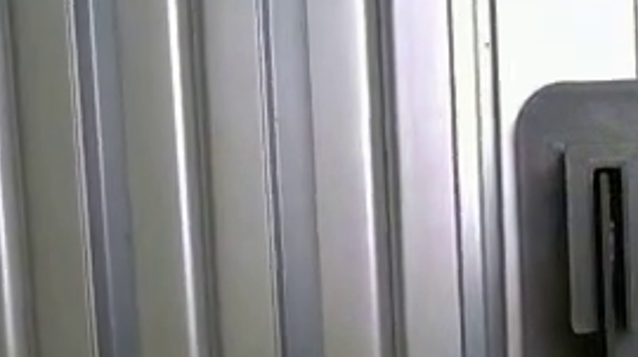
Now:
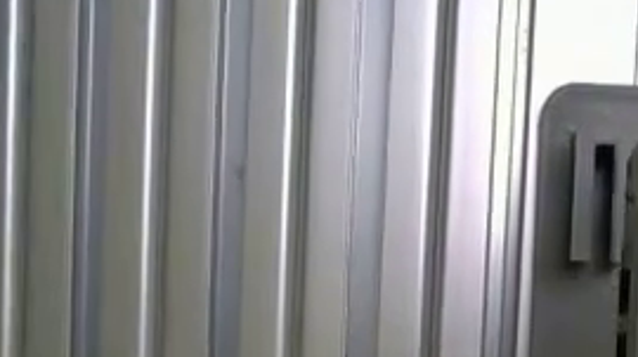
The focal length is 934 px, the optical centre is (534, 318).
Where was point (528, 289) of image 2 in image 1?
out of view
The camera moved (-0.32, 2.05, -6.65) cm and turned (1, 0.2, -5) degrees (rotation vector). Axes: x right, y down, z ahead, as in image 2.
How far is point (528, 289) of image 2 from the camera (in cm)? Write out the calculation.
Match in image 1: out of view, so can't triangulate
Depth by eye ≈ 26.7 cm
